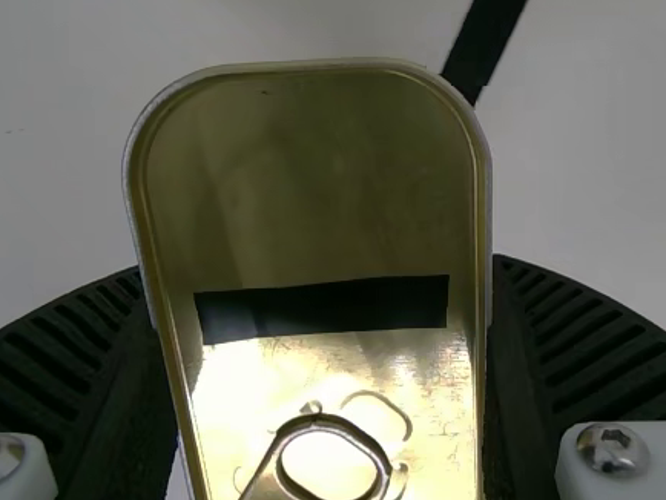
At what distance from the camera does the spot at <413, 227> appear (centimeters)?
Roughly 9.6 centimeters.
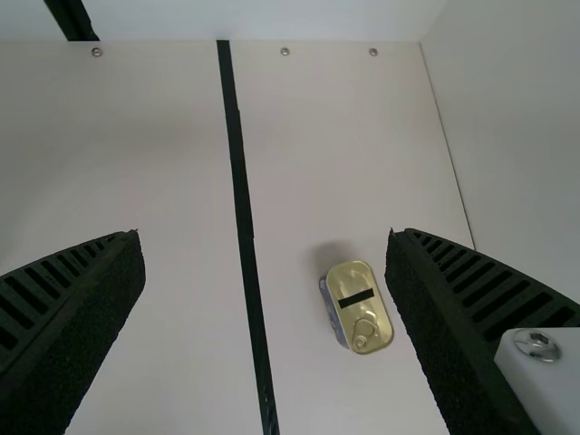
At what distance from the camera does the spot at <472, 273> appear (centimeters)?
Roughly 8.6 centimeters.
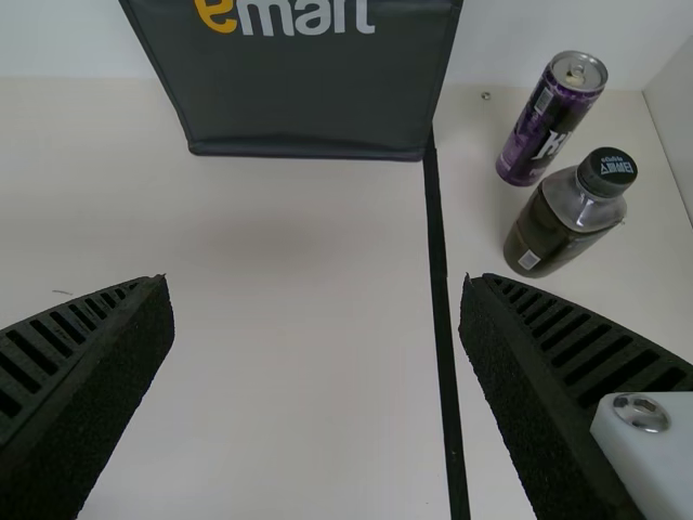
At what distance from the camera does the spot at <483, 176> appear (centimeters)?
Roughly 53.0 centimeters.
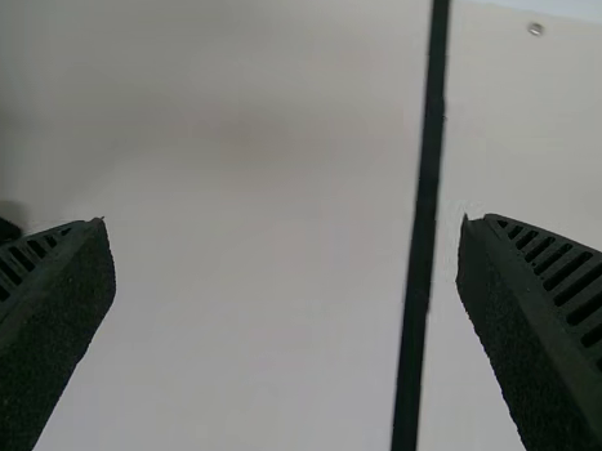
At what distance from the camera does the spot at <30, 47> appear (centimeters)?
Roughly 43.2 centimeters.
